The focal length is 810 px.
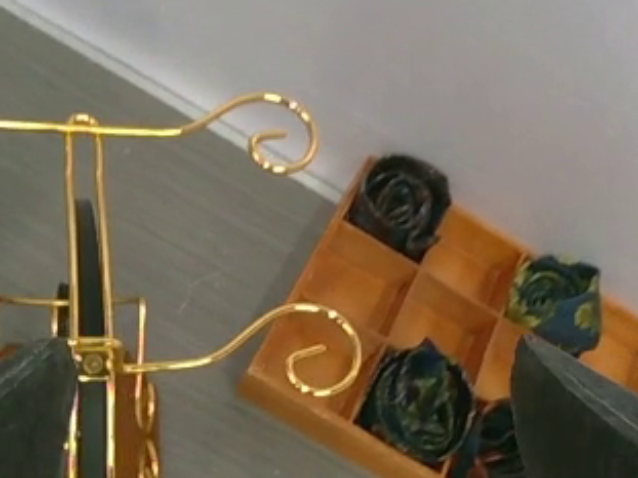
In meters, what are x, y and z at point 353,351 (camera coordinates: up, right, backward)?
(-0.098, 0.030, -0.698)

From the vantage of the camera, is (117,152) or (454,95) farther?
(117,152)

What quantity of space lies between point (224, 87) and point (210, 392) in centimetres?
29.9

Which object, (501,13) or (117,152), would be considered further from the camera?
(117,152)

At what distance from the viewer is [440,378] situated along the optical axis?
0.638 meters

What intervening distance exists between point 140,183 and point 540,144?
349 millimetres

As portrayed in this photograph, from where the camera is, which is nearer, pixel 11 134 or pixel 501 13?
pixel 501 13

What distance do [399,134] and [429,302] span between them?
155 millimetres

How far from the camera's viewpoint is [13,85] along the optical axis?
2.397ft

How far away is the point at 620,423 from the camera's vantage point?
0.101 metres

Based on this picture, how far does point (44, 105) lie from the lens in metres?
0.730

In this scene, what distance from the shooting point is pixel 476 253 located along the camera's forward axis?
0.785 meters

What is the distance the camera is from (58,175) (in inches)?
27.50

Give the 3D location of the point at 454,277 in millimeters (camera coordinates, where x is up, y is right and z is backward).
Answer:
(-38, 129, -772)

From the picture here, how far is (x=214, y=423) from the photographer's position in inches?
24.89

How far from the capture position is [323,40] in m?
0.689

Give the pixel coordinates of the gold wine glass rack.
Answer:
[76, 355]

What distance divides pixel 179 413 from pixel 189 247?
0.152 meters
